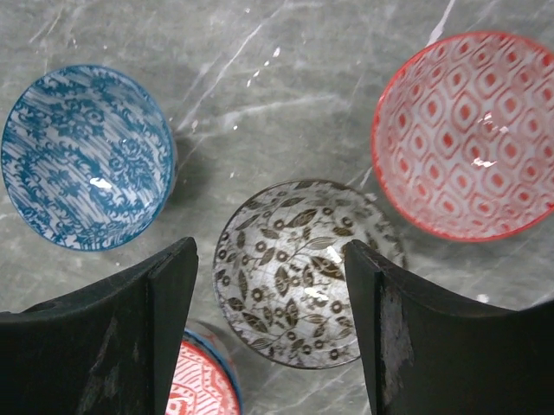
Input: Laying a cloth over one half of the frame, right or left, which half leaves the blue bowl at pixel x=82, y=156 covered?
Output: left
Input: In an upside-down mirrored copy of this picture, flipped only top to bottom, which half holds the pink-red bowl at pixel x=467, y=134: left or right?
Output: right
